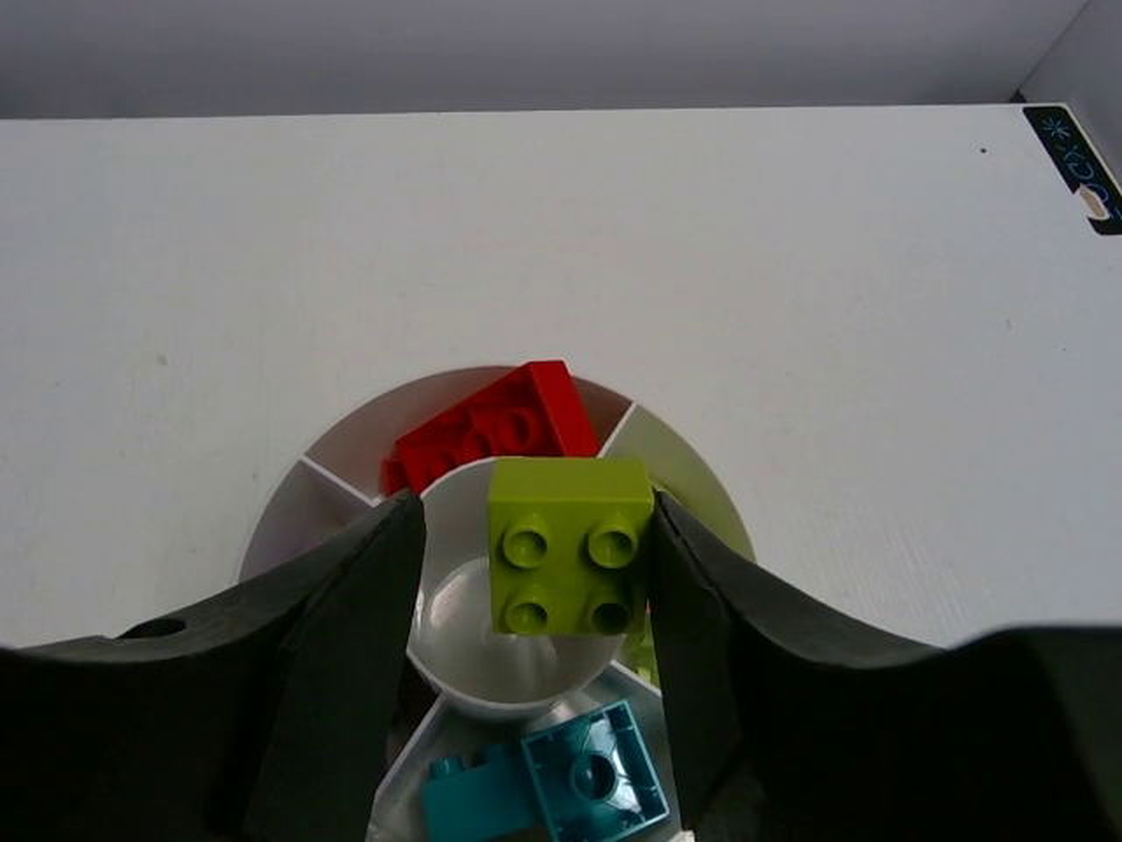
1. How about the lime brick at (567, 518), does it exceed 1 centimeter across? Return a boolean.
True
